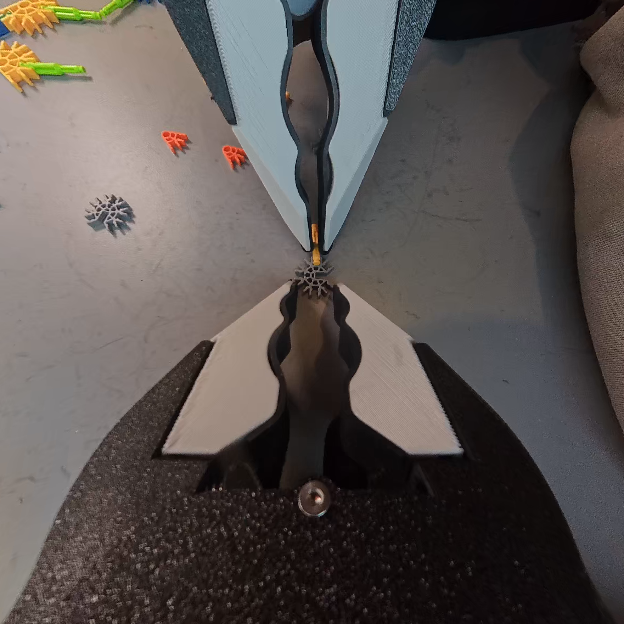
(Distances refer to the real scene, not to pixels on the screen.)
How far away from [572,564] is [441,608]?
0.026 m

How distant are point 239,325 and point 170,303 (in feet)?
0.222

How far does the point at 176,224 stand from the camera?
0.165m

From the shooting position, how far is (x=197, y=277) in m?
0.156

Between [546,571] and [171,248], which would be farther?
[171,248]

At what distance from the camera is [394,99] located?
113 mm

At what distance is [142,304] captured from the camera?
0.497 ft

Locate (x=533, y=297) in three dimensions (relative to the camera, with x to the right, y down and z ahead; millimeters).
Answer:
(124, -8, 157)

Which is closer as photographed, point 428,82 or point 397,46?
point 397,46

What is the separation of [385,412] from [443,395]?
0.018 meters

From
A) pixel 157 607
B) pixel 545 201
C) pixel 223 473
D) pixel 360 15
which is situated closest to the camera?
pixel 157 607

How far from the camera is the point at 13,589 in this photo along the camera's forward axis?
11.6 centimetres

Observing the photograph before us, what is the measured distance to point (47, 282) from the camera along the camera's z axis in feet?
0.503

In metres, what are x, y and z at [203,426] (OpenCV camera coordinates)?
(-0.026, 0.028, 0.069)

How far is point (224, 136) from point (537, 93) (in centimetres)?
21.9

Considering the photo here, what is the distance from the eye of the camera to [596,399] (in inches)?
5.55

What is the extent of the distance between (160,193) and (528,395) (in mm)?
229

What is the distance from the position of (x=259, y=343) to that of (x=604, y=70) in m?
0.239

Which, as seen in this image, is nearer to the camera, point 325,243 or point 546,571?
point 546,571

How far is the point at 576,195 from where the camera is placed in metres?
0.160

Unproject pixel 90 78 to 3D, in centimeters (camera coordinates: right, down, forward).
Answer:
(-14.5, -15.2, 19.3)

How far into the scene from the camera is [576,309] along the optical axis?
0.155 metres

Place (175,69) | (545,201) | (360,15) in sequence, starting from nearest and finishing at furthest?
(360,15)
(545,201)
(175,69)
